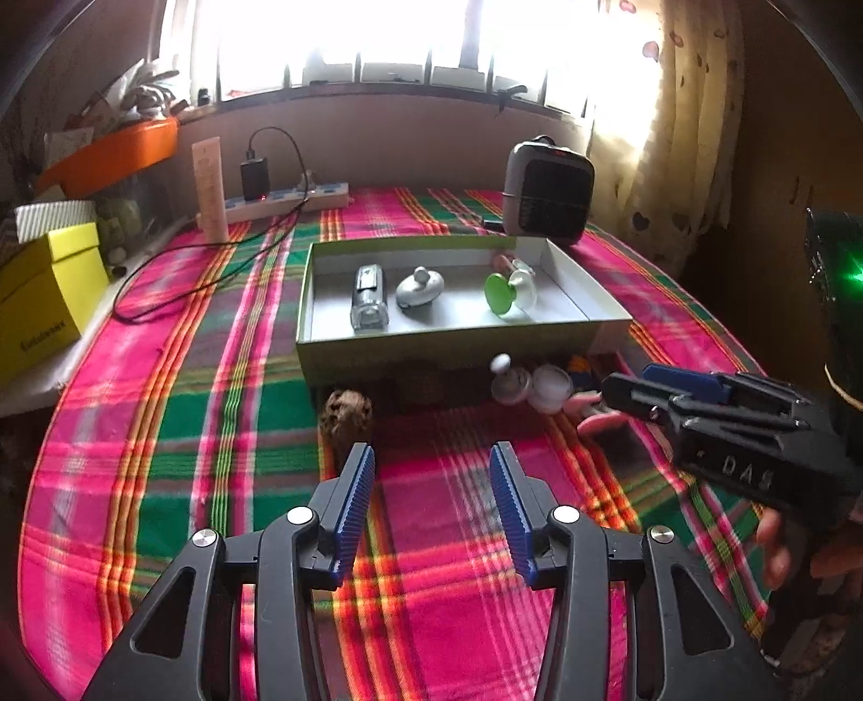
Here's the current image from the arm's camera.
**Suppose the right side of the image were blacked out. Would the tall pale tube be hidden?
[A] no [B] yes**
A

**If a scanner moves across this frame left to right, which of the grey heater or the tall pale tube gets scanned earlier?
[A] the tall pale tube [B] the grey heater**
A

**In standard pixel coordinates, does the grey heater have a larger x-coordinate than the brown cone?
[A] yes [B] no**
A

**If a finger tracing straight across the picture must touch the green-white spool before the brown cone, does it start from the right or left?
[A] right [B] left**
A

